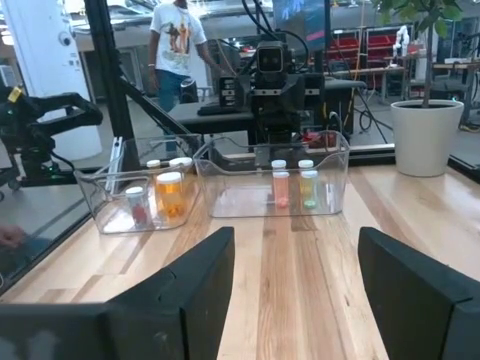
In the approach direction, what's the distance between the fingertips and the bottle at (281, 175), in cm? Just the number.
40.8
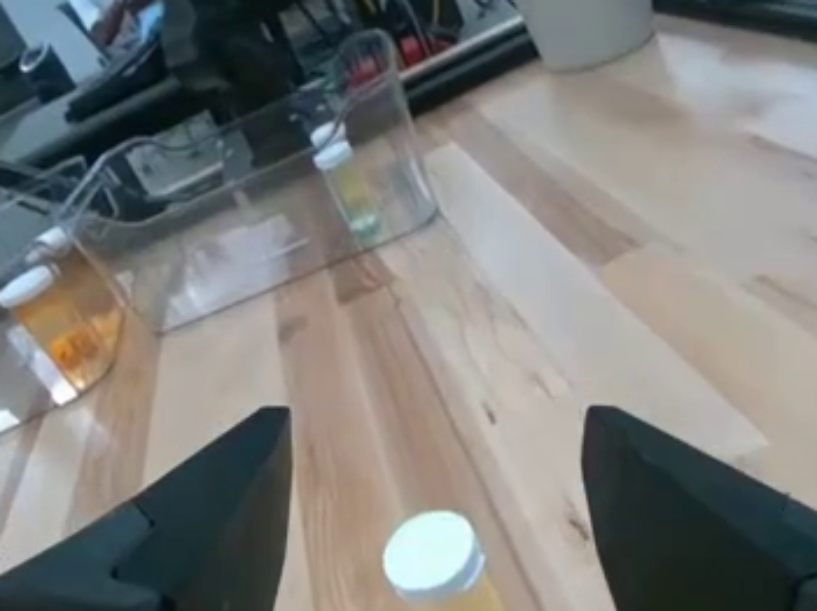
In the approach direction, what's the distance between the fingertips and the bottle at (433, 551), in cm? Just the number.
8.0
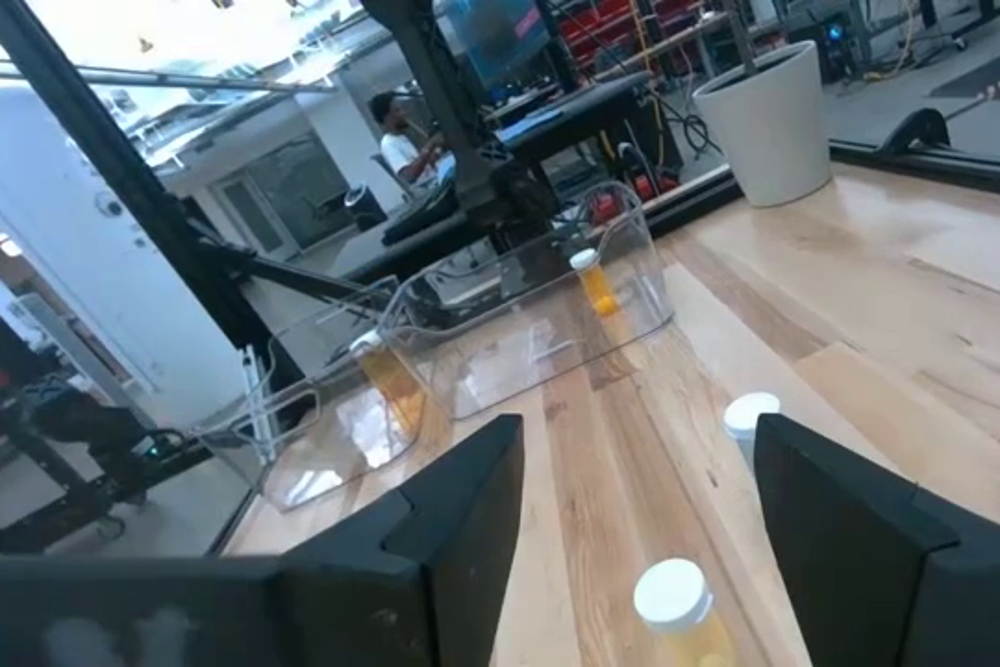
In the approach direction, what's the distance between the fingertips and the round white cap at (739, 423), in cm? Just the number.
15.6
